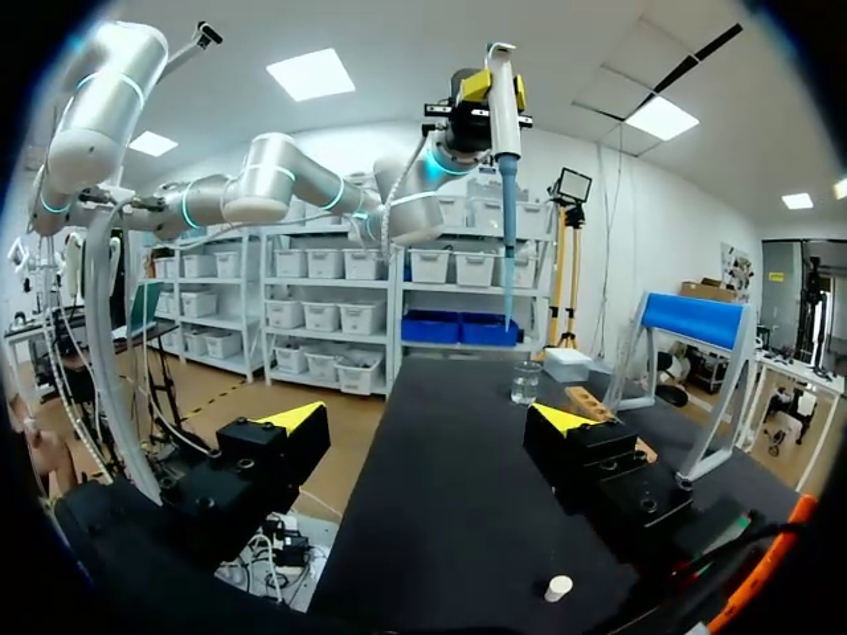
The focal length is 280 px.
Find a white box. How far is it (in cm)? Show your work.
Location: (428, 261)
Opposite edges: (412, 265), (447, 265)
Size in the image = 447 - 412 = 35 px
Physical size ≈ 25.1 cm
Depth = focal length × physical size / size in the image = 280 × 25.1 / 35 = 200.8 cm
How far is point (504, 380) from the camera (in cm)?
71.8
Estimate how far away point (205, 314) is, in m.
2.366
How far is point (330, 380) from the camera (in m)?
2.135
